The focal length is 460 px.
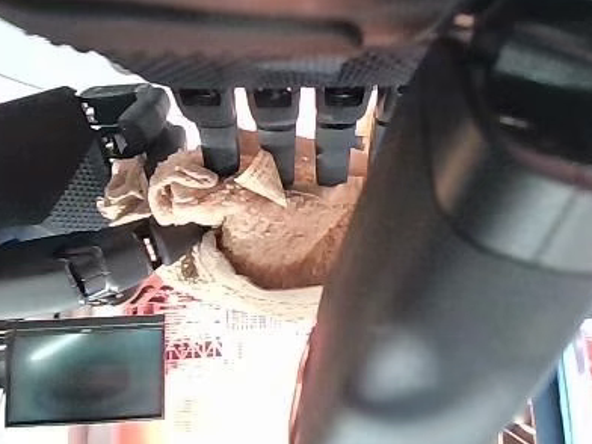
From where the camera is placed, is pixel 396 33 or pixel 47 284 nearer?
pixel 396 33

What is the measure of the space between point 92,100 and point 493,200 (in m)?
0.23

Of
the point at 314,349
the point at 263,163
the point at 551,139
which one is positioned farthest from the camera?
the point at 263,163

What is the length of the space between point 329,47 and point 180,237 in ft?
0.54

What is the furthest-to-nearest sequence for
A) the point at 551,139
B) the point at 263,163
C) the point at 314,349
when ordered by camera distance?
the point at 263,163, the point at 314,349, the point at 551,139

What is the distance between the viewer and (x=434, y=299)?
0.215 ft

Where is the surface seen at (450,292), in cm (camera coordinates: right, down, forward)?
(2.1, 1.0, 6.4)

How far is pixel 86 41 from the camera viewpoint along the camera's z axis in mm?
63

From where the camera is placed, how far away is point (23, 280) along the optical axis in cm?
20.4

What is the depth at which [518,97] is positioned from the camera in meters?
0.05

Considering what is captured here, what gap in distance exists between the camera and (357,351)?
0.08 m

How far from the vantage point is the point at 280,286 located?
211 millimetres

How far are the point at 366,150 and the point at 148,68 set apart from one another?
0.12 m

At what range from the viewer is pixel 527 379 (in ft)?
0.24

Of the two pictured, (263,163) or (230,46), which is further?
(263,163)

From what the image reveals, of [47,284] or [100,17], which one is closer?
[100,17]

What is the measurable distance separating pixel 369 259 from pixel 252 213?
12.2 centimetres

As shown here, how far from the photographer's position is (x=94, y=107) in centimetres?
23.8

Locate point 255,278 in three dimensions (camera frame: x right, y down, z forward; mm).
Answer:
(-18, 26, 210)

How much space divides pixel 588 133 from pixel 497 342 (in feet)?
0.10

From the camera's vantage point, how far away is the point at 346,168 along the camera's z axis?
178mm

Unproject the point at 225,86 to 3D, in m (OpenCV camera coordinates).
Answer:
(-0.014, -0.027, 0.089)
